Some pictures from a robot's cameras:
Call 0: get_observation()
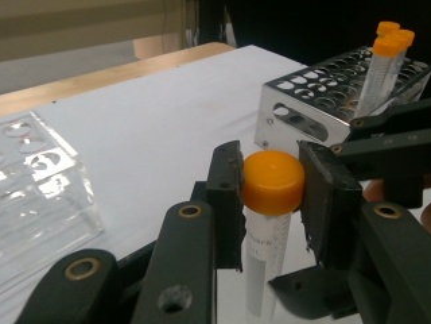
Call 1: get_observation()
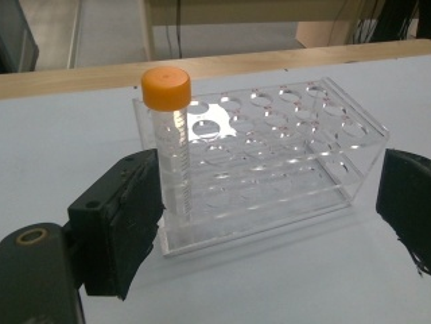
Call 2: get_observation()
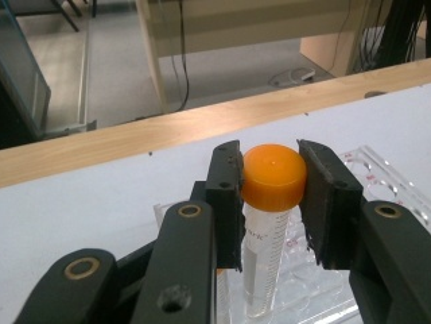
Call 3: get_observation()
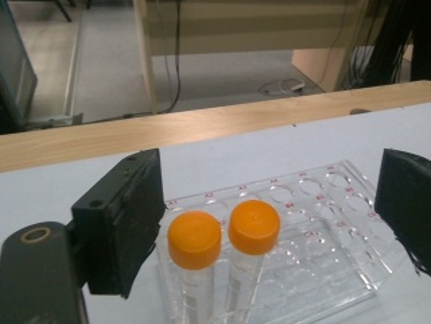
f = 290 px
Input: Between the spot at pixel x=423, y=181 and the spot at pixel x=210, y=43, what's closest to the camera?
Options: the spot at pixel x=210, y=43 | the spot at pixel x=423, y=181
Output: the spot at pixel x=423, y=181
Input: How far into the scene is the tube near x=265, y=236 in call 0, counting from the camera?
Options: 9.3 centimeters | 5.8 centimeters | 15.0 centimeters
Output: 9.3 centimeters
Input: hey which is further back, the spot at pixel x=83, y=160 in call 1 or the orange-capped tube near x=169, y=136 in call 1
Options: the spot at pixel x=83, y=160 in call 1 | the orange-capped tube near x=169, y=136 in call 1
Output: the spot at pixel x=83, y=160 in call 1
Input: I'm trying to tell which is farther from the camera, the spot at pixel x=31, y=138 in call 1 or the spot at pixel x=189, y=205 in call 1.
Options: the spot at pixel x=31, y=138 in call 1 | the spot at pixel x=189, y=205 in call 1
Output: the spot at pixel x=31, y=138 in call 1
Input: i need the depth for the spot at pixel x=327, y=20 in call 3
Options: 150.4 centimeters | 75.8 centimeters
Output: 150.4 centimeters
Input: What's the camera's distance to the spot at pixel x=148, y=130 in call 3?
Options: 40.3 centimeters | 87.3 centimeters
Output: 40.3 centimeters
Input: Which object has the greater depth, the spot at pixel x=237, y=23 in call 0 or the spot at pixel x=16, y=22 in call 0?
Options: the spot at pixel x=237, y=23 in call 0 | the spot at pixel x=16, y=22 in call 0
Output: the spot at pixel x=237, y=23 in call 0
